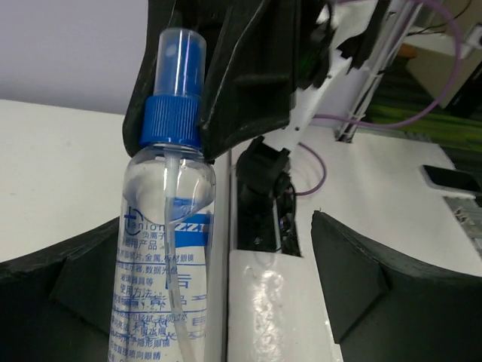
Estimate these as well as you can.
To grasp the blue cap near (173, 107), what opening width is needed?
1.6 centimetres
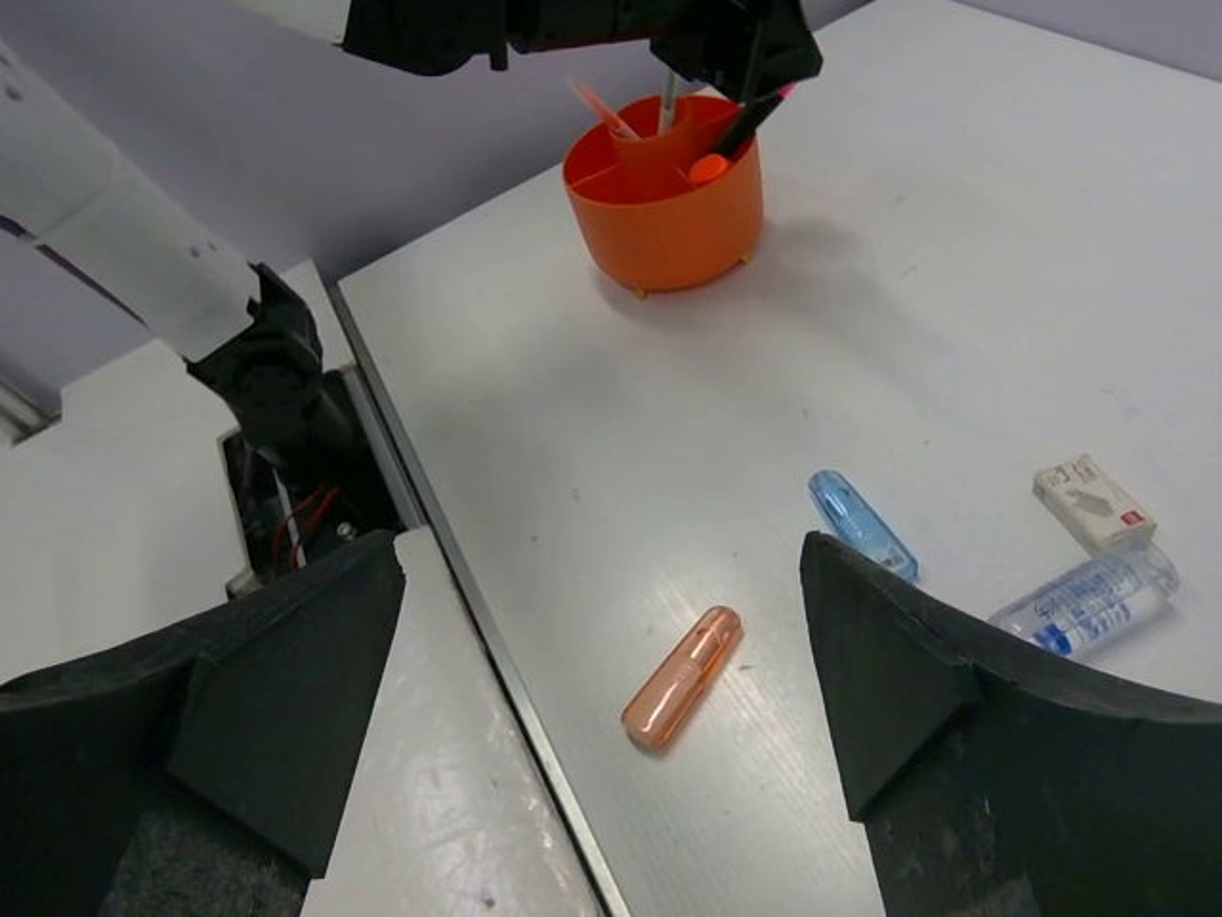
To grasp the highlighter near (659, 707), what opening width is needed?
2.5 centimetres
